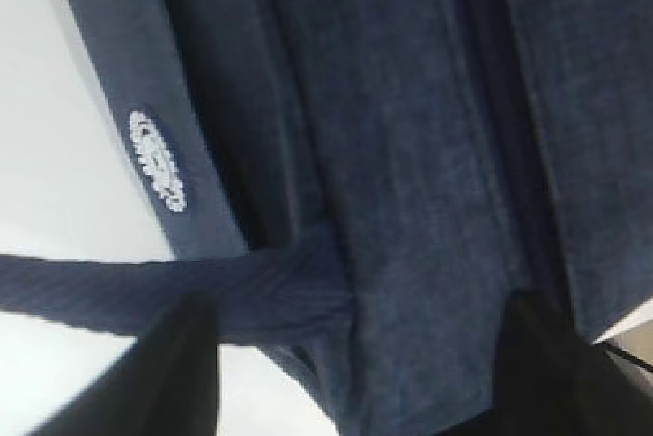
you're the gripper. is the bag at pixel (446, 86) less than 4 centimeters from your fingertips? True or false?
False

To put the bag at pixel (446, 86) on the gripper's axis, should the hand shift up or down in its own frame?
Up

